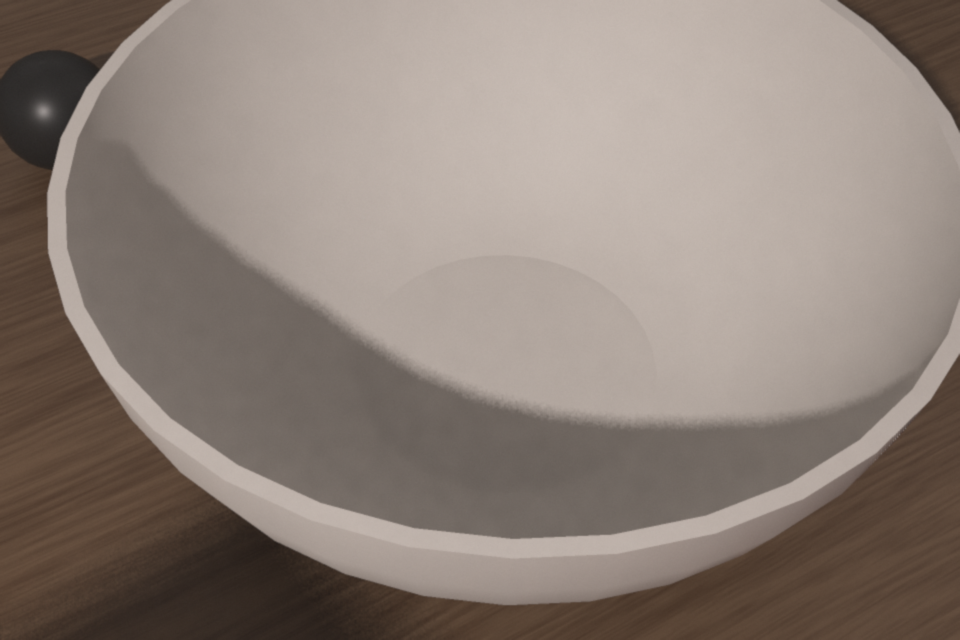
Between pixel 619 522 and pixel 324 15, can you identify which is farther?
pixel 324 15

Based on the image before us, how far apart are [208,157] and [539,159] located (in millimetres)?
79

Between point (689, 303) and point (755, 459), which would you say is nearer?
point (755, 459)

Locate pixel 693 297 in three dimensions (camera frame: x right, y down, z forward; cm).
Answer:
(4.8, -0.5, 27.4)

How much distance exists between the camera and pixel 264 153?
27.0 cm

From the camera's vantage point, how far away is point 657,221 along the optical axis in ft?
0.929

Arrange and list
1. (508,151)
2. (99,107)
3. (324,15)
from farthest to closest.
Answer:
(508,151), (324,15), (99,107)

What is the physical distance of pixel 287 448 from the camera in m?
0.239

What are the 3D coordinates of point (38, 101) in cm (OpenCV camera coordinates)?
(-10.3, -5.1, 28.6)

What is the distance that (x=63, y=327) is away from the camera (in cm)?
27.5

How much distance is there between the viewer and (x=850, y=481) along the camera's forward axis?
0.605ft

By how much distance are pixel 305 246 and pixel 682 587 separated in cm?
11.1

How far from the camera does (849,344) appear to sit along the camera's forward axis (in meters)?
0.236

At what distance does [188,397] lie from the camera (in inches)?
8.91

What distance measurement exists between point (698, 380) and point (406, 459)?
0.212 ft

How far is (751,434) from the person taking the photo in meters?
0.241

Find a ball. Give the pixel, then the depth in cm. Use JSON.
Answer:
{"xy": [41, 102], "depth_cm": 28.6}

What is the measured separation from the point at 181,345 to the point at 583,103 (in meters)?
0.112
